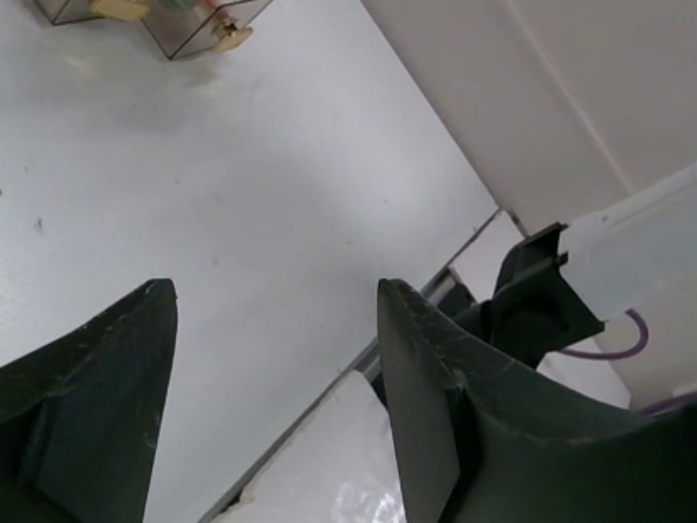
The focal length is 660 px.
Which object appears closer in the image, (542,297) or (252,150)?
(542,297)

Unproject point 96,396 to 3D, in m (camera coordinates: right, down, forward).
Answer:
(-0.036, 0.019, 0.092)

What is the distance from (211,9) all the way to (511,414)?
44.9cm

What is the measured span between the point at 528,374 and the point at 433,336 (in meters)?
0.018

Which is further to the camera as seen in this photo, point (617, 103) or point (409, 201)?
point (617, 103)

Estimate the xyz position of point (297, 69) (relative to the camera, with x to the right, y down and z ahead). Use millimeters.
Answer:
(-49, -184, 616)

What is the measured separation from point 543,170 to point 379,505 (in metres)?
0.481

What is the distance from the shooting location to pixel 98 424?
93mm

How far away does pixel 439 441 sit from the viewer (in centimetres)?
8.8

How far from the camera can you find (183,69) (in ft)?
1.626

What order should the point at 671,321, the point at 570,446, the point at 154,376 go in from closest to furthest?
the point at 570,446 → the point at 154,376 → the point at 671,321

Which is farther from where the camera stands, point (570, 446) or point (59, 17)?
point (59, 17)

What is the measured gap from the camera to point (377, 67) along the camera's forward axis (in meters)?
0.742

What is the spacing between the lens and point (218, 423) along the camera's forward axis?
38.4 cm

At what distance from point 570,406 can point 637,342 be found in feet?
2.530

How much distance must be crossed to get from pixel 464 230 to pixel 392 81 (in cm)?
19.4

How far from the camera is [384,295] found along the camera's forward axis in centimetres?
14.0

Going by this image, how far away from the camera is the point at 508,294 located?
48.4 centimetres

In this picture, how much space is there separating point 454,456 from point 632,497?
0.036m

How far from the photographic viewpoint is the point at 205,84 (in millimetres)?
506

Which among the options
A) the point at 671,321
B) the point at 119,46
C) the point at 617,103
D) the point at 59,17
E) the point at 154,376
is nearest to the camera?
the point at 154,376

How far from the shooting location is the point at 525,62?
0.753 metres

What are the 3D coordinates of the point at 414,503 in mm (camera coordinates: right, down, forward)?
(10, 38, 107)
